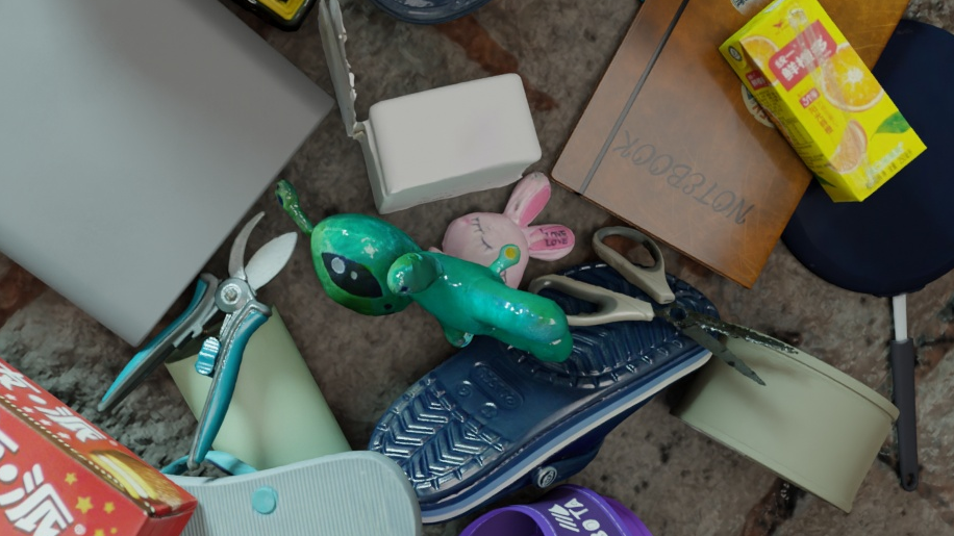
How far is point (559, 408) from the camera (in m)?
0.581
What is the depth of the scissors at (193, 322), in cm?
54.1
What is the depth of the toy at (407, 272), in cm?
56.5
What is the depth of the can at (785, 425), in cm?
64.0
